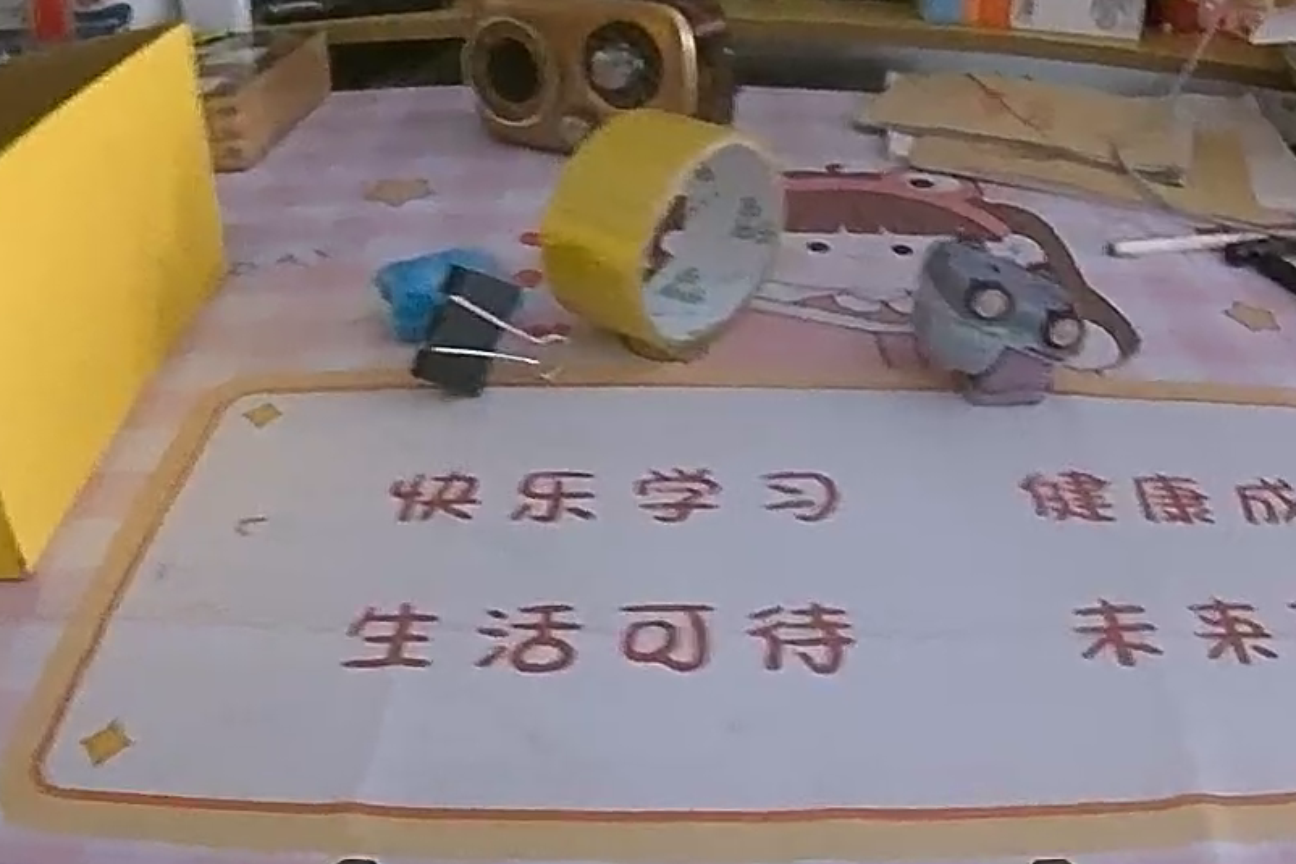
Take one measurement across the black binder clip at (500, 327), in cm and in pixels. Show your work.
Actual size ≈ 4.1 cm
Opposite edges: (471, 397), (517, 287)
Size in the image = √((517 - 471)² + (397 - 287)²) = 119 px
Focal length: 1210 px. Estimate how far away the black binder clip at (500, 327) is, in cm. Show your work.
Distance = focal length × actual size / size in the image = 1210 × 4.1 / 119 = 41.7 cm
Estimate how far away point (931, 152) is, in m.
0.596
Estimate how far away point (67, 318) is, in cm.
34.9
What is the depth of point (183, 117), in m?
0.424
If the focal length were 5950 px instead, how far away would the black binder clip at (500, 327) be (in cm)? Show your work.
Distance = focal length × actual size / size in the image = 5950 × 4.1 / 119 = 205.0 cm
